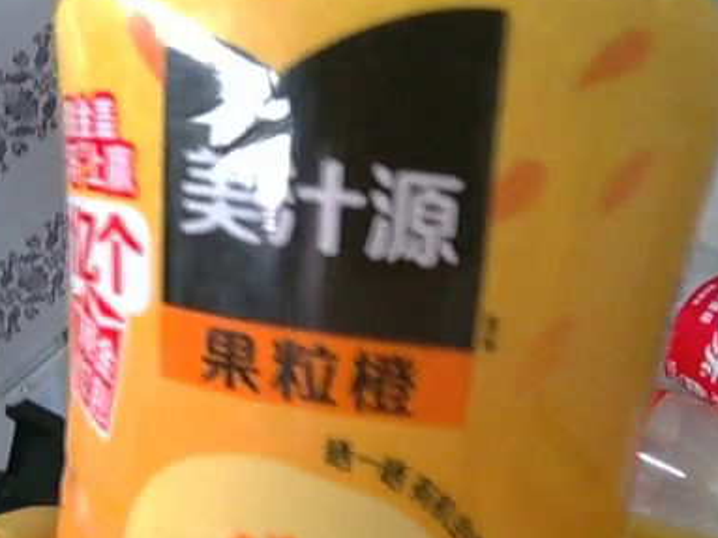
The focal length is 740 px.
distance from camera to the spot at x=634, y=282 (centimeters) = 6.4
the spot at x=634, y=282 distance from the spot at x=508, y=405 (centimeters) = 1.5
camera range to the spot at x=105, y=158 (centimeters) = 6.1
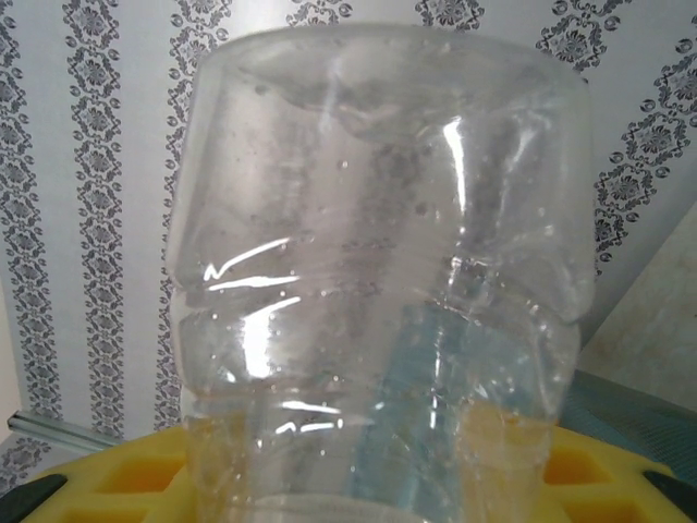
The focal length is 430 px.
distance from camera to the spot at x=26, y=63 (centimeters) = 54.7
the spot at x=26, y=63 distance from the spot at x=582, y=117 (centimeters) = 68.7
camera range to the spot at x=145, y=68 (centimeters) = 52.7
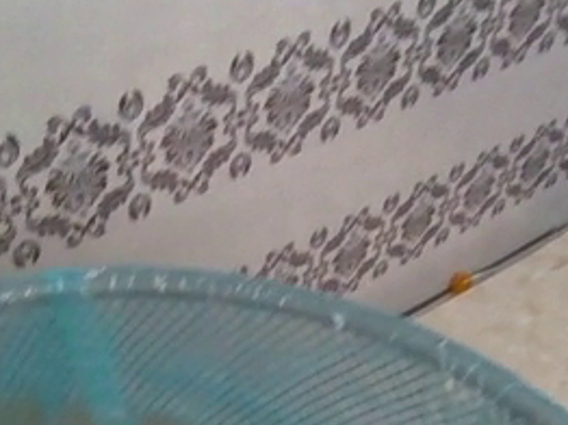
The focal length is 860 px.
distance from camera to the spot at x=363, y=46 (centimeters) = 45.3
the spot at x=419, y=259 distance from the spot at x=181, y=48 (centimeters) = 29.0
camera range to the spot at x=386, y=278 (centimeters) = 59.7
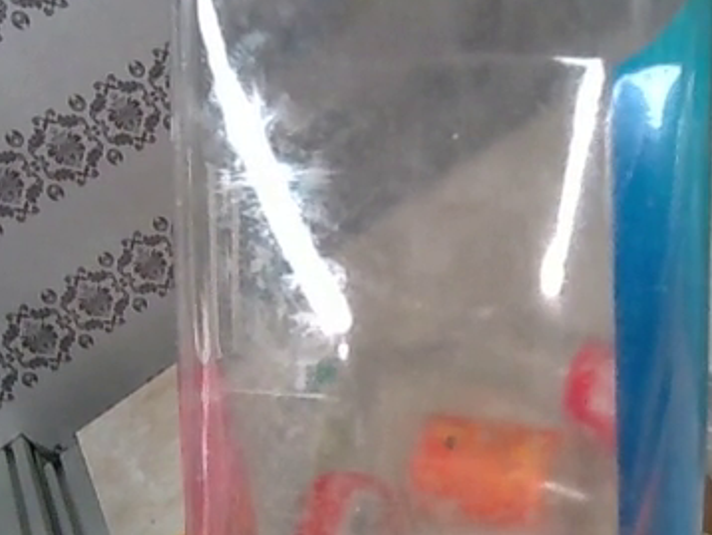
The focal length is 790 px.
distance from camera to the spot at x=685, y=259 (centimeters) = 6.9
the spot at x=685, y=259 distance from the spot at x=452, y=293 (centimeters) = 2.2
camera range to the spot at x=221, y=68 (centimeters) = 7.6
